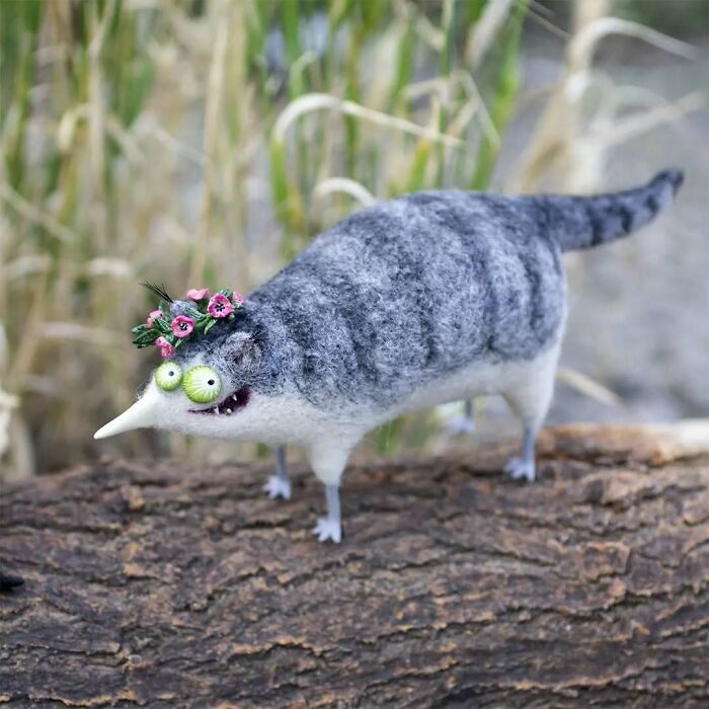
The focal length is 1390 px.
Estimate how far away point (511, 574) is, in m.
0.528
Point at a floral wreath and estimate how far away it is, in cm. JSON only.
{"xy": [187, 321], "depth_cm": 45.7}
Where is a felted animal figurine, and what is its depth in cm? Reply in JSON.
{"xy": [383, 328], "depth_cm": 47.8}
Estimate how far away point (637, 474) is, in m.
0.572
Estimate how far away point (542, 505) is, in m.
0.556
